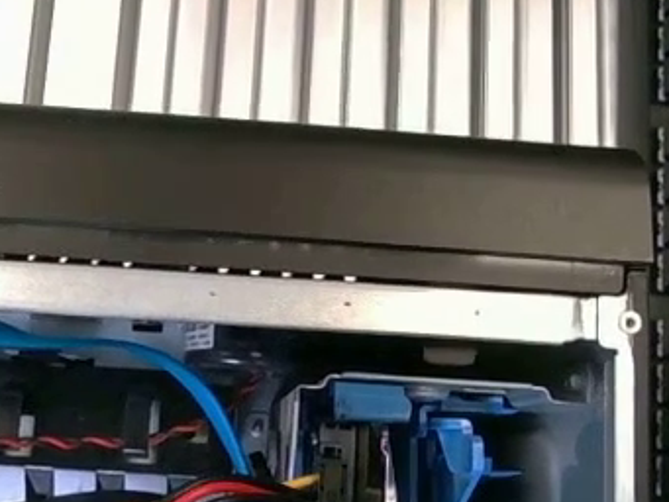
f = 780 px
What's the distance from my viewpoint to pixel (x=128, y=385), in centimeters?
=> 21.8 cm
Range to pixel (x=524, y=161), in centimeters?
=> 18.2 cm
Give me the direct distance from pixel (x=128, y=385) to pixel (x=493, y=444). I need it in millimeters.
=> 105 mm
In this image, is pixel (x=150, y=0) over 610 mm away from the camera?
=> no
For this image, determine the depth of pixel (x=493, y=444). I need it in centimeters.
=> 21.6 cm
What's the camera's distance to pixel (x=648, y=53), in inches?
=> 14.7 in
